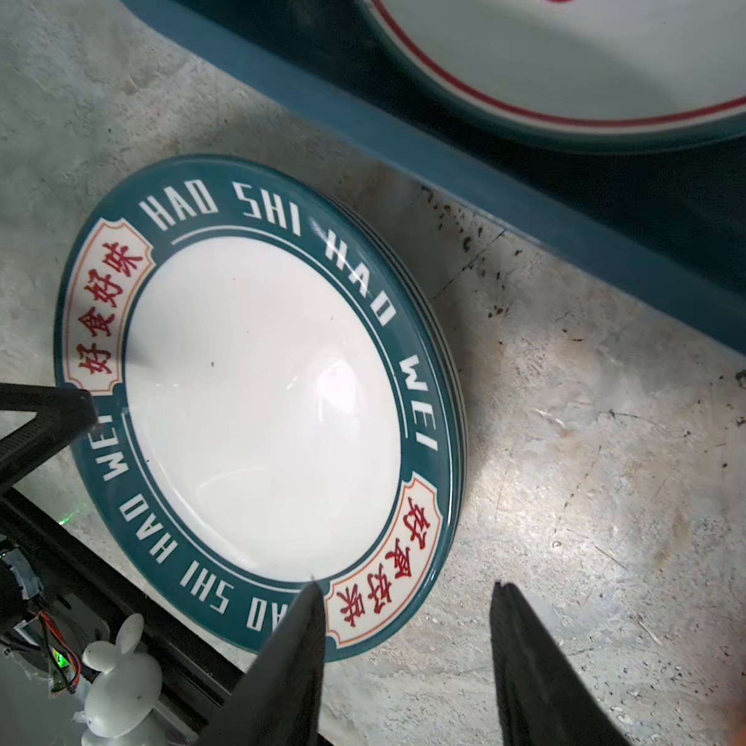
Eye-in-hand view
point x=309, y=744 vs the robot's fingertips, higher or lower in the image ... Lower.
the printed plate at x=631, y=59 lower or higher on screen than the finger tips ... Higher.
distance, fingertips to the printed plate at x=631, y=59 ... 0.141m.
